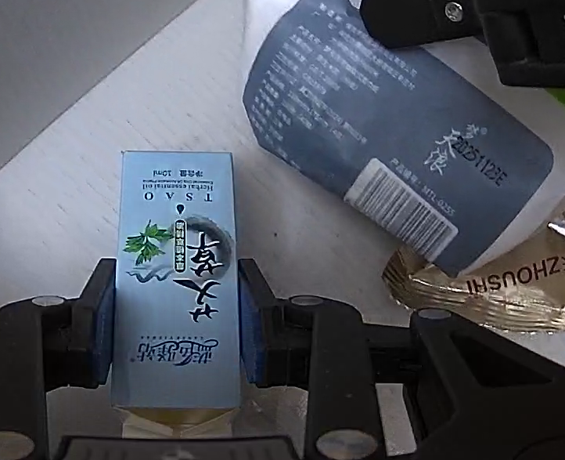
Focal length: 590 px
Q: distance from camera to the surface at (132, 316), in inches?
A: ~5.0 inches
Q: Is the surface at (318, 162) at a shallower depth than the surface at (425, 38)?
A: no
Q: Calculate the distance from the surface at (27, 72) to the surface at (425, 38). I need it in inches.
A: ~4.6 inches
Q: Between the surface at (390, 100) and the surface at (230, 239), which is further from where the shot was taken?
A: the surface at (390, 100)
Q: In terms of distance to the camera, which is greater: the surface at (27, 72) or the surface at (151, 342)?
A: the surface at (27, 72)
